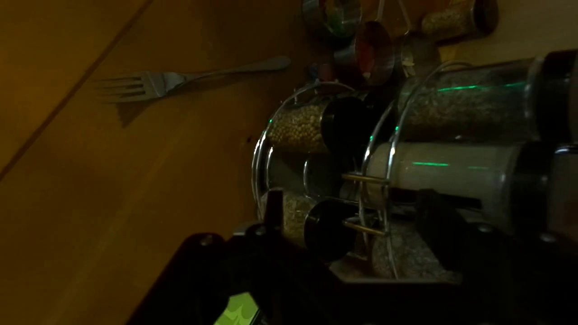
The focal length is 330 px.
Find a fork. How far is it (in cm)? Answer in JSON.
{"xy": [143, 85], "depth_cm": 25.8}
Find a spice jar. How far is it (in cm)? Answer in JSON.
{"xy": [466, 20], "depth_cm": 43.7}
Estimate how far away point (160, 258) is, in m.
0.277
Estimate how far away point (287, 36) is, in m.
0.340
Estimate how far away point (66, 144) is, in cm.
23.1
